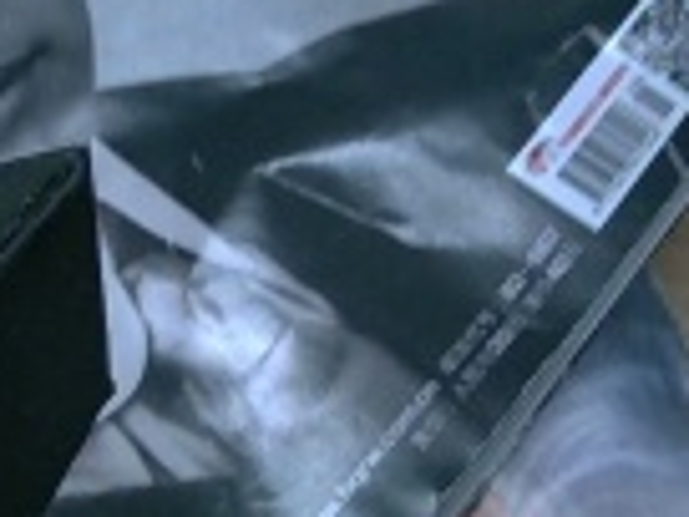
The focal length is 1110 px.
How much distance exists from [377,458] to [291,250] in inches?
1.14

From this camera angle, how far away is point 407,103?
14.8 centimetres

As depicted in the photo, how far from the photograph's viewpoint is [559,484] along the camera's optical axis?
0.130 meters

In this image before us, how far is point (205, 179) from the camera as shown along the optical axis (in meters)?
0.150

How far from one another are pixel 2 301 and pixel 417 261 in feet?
0.223

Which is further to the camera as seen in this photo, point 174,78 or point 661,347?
point 174,78

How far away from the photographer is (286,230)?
0.143 metres

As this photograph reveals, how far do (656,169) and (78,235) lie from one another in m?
0.078

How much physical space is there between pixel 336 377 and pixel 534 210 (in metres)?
0.032

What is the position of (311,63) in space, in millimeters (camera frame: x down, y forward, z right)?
(-28, 154, -4)

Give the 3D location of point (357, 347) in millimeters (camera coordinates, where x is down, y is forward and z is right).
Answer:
(10, 135, 2)

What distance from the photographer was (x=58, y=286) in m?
0.088

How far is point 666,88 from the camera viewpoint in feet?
0.468

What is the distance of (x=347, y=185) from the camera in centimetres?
14.5

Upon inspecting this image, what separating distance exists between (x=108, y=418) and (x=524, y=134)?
62 millimetres

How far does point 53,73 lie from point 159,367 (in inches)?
2.10

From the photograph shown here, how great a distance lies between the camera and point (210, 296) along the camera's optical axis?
0.462 ft

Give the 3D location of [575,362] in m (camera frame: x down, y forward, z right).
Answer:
(0.013, 0.136, 0.029)

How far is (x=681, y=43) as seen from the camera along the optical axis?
0.144m
